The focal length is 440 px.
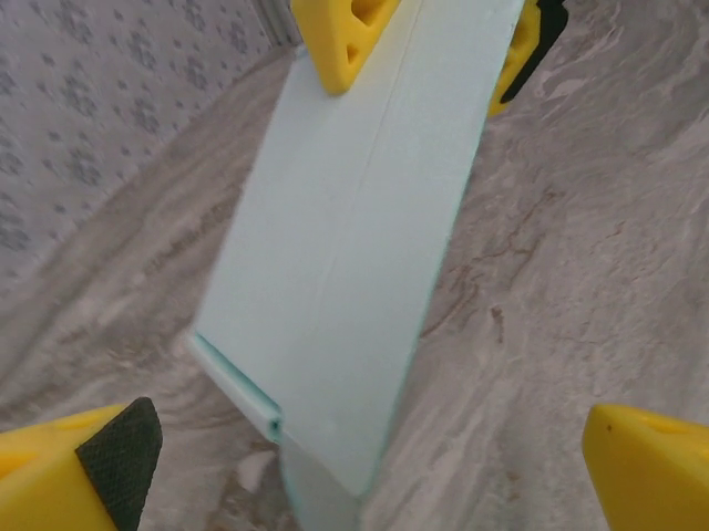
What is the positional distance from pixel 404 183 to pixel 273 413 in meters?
0.08

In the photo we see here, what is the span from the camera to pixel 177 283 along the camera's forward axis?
36.1 centimetres

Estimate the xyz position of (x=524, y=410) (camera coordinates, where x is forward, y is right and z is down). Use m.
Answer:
(0.197, 0.075, 0.066)

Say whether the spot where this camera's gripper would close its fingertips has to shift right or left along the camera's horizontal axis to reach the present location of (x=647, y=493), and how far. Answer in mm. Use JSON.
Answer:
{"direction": "right", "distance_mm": 47}

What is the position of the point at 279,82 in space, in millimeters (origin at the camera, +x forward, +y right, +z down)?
(604, -112, -257)

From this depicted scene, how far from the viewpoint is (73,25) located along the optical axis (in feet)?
1.72

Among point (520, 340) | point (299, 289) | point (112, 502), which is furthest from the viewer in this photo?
point (520, 340)

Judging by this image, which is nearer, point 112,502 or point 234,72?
point 112,502

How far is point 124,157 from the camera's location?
1.932 ft

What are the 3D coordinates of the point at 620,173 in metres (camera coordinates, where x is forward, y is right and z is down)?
(0.273, 0.165, -0.059)

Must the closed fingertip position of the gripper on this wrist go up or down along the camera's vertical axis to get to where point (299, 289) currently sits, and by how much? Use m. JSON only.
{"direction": "up", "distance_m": 0.028}

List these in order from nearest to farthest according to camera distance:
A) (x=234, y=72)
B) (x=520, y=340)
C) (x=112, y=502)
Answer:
1. (x=112, y=502)
2. (x=520, y=340)
3. (x=234, y=72)

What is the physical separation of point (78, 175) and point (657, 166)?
60.9cm

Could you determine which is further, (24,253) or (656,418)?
(24,253)

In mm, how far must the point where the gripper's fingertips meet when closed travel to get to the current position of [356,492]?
17

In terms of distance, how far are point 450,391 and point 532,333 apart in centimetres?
5.1

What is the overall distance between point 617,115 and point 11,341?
541 millimetres

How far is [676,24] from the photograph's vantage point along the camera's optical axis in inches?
14.25

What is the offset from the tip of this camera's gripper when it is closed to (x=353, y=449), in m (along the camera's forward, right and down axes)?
(0.007, -0.003, 0.007)

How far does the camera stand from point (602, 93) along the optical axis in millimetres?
335

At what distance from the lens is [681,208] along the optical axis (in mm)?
239

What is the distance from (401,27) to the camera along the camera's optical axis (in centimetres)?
14.1

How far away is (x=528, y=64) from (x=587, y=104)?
0.643 ft

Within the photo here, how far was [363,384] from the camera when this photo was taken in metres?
0.10

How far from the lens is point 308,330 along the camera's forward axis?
5.08 inches

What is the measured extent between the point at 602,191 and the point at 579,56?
0.604 ft

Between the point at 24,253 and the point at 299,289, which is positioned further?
the point at 24,253
